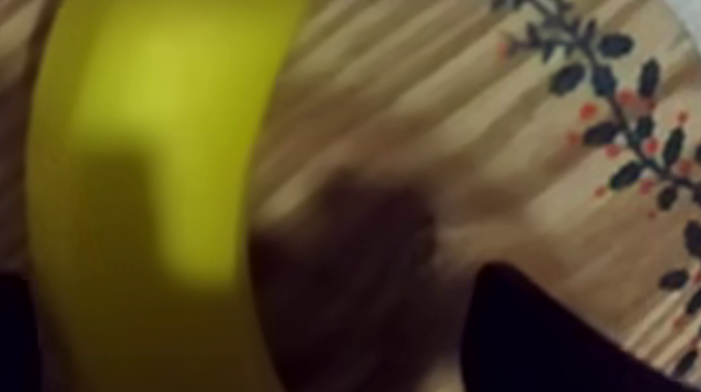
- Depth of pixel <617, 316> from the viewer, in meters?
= 0.18
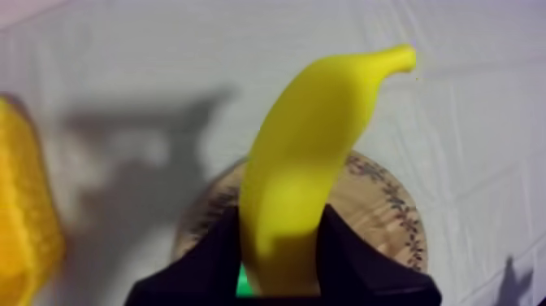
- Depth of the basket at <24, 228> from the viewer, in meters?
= 0.20
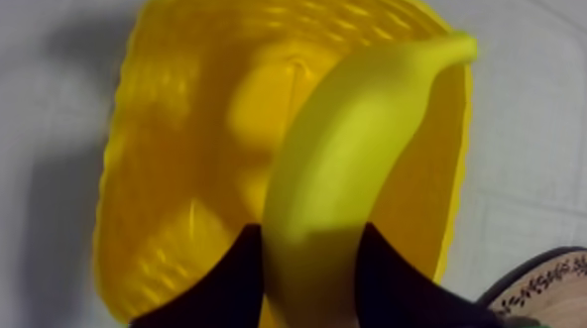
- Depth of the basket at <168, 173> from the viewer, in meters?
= 0.25
